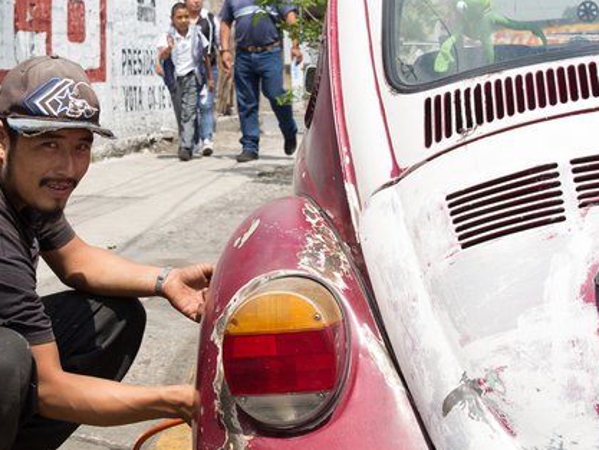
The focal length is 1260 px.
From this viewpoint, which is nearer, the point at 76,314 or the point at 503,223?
the point at 503,223

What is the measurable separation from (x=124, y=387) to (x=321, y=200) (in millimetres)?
627

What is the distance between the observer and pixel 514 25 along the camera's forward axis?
9.83 feet

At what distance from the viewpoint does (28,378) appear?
293 centimetres

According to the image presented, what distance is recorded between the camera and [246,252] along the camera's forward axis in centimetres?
263

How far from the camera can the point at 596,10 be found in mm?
3089

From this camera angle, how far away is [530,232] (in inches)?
91.5

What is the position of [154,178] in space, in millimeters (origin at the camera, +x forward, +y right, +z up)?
(11218, -1306, 413)

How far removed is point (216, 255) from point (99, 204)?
2584 mm

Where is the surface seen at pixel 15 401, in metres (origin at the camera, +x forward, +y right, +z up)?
(2.92, -0.66, -0.41)

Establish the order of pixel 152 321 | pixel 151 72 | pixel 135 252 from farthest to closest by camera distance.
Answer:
pixel 151 72 → pixel 135 252 → pixel 152 321

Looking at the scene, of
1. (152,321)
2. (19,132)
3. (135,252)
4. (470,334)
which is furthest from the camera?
(135,252)

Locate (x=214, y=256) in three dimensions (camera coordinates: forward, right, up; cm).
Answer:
(704, -48, -18)

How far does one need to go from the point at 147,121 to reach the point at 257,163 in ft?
8.25

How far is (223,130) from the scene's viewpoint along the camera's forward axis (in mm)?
16210

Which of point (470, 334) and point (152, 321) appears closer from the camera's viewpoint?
point (470, 334)

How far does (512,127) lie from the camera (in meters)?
2.52

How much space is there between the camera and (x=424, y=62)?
288cm

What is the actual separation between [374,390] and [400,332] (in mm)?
123

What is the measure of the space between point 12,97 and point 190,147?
10017mm

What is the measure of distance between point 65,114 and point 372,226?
870mm

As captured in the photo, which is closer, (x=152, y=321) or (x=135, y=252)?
(x=152, y=321)

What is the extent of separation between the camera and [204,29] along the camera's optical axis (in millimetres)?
13321
